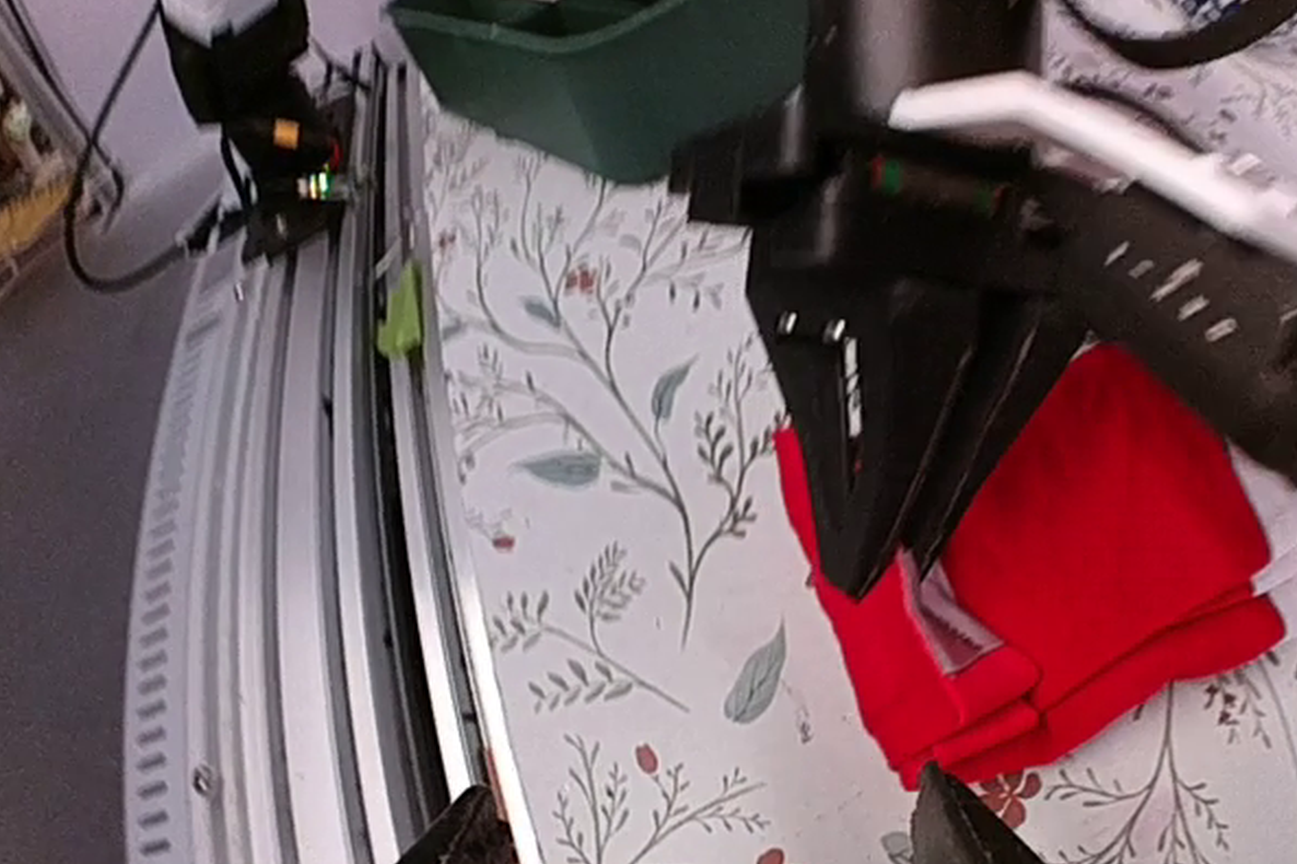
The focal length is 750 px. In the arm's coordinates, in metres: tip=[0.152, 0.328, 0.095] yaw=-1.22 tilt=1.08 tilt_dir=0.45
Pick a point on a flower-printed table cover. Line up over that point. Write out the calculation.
Flower-printed table cover: pixel (720, 812)
Going straight down, the gripper lands at: (779, 856)
Gap right in the picture ≈ -0.014 m
Gap up in the picture ≈ 0.013 m
Picture right, in the arm's axes = (cos(yaw), sin(yaw)) = (cos(-1.22), sin(-1.22)) = (0.344, -0.939)
Picture up, in the arm's axes = (-sin(yaw), cos(yaw)) = (0.939, 0.344)
Move = gap right * picture right + gap up * picture up = -0.014 * (0.344, -0.939) + 0.013 * (0.939, 0.344) = (0.007, 0.018) m
New position = tip + move = (0.152, 0.328) + (0.007, 0.018) = (0.159, 0.346) m
Length of the move = sqrt(0.007^2 + 0.018^2) = 0.019 m
Lined up before the move (within 0.02 m)? 0.019 < 0.02, so yes
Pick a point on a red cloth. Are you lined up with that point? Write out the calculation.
Red cloth: pixel (1107, 561)
Going straight down, the gripper lands at: (779, 856)
Gap right in the picture ≈ 0.091 m
Gap up in the picture ≈ 0.060 m
Picture right, in the arm's axes = (cos(yaw), sin(yaw)) = (cos(-1.22), sin(-1.22)) = (0.344, -0.939)
Picture up, in the arm's axes = (-sin(yaw), cos(yaw)) = (0.939, 0.344)
Move = gap right * picture right + gap up * picture up = 0.091 * (0.344, -0.939) + 0.060 * (0.939, 0.344) = (0.088, -0.065) m
New position = tip + move = (0.152, 0.328) + (0.088, -0.065) = (0.240, 0.263) m
Length of the move = sqrt(0.088^2 + (-0.065)^2) = 0.109 m
Lined up (within 0.02 m)? 0.109 >= 0.02, so no
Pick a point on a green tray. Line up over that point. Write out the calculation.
Green tray: pixel (670, 38)
Going straight down, the gripper lands at: (779, 856)
Gap right in the picture ≈ -0.013 m
Gap up in the picture ≈ 0.287 m
Picture right, in the arm's axes = (cos(yaw), sin(yaw)) = (cos(-1.22), sin(-1.22)) = (0.344, -0.939)
Picture up, in the arm's axes = (-sin(yaw), cos(yaw)) = (0.939, 0.344)
Move = gap right * picture right + gap up * picture up = -0.013 * (0.344, -0.939) + 0.287 * (0.939, 0.344) = (0.265, 0.111) m
New position = tip + move = (0.152, 0.328) + (0.265, 0.111) = (0.417, 0.439) m
Length of the move = sqrt(0.265^2 + 0.111^2) = 0.287 m
Lined up before the move (within 0.02 m)? 0.287 >= 0.02, so no
